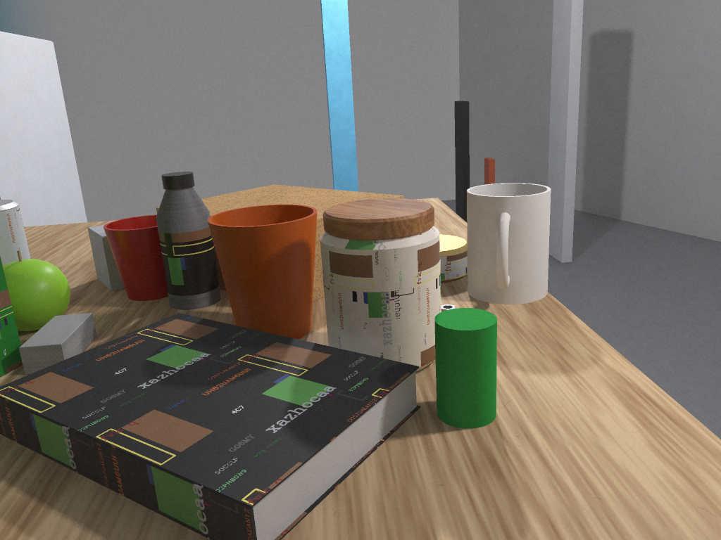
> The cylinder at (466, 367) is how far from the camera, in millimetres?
I'd estimate 359mm.
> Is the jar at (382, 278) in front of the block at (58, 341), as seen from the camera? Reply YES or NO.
YES
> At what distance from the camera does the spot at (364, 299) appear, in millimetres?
Approximately 422mm.
